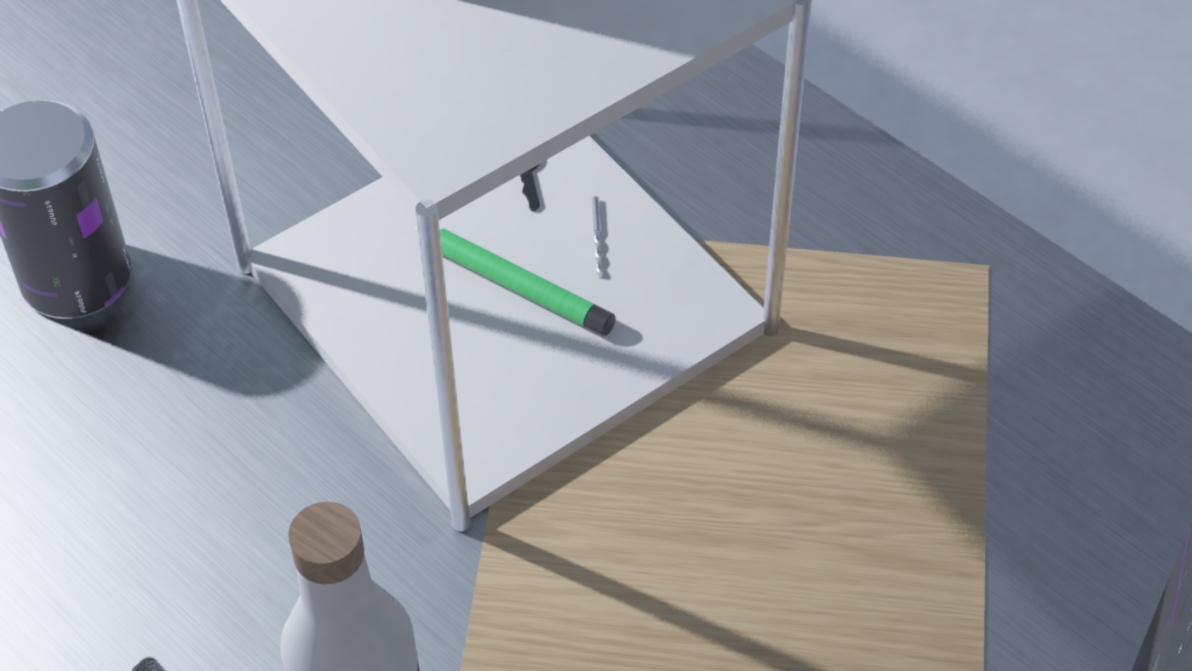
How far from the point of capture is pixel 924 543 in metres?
1.145

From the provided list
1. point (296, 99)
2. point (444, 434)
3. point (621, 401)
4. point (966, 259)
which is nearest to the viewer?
point (444, 434)

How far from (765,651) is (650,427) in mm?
152

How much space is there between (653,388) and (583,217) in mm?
131

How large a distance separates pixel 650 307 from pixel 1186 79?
1514mm

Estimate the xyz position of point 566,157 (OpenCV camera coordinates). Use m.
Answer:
(-0.018, -0.108, 1.295)

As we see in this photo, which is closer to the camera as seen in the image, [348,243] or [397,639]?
[397,639]

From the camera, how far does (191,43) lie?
3.630 ft

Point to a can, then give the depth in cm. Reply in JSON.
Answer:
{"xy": [59, 212], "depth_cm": 116.6}

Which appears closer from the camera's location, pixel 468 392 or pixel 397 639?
pixel 397 639

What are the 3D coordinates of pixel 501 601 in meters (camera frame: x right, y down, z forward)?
(-0.050, 0.141, 1.125)

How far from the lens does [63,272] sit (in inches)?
47.40

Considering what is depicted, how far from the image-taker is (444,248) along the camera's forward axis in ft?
4.066

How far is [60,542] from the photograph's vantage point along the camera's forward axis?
1151 millimetres

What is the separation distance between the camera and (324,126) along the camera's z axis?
52.41 inches

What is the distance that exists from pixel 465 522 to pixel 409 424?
6.9cm

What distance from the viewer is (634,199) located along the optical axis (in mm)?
1275

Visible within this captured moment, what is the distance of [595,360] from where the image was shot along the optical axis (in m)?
1.204
